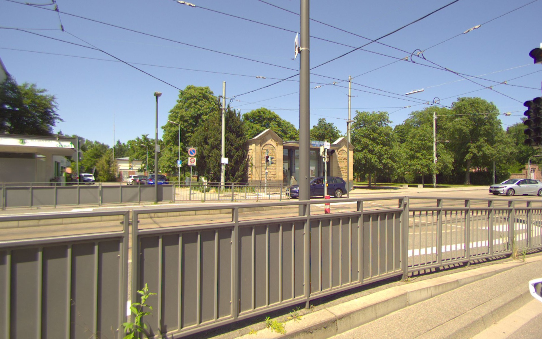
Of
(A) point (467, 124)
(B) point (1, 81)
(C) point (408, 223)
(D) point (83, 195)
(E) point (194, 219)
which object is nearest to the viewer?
(C) point (408, 223)

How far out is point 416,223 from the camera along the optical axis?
8.79 m

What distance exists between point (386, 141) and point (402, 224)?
27121 millimetres

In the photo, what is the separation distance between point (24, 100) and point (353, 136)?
3289 cm

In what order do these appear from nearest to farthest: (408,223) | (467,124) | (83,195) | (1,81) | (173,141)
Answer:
(408,223)
(83,195)
(1,81)
(173,141)
(467,124)

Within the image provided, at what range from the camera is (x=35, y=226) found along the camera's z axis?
785 cm

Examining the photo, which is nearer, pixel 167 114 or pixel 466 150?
pixel 167 114

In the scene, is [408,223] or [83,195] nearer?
[408,223]

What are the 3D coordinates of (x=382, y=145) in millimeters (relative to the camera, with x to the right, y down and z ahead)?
(12593, -2926, 32058)

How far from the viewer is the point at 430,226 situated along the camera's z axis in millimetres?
7909

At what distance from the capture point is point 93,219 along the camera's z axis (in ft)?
28.5

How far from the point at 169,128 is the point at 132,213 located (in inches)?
1205

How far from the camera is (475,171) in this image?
51109 mm

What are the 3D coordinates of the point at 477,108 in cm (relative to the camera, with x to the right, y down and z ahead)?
(3199, -952, 4344)

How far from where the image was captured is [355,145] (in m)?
32.6

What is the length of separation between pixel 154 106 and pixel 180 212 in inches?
195

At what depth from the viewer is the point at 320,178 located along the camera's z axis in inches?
796

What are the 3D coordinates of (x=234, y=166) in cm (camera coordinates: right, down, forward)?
(-333, -41, 2409)

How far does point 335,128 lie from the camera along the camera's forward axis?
40.9m

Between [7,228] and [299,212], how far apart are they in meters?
8.99

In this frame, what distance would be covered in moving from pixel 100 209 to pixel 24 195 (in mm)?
3494

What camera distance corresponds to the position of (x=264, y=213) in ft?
35.3

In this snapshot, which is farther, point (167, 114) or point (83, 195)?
point (167, 114)
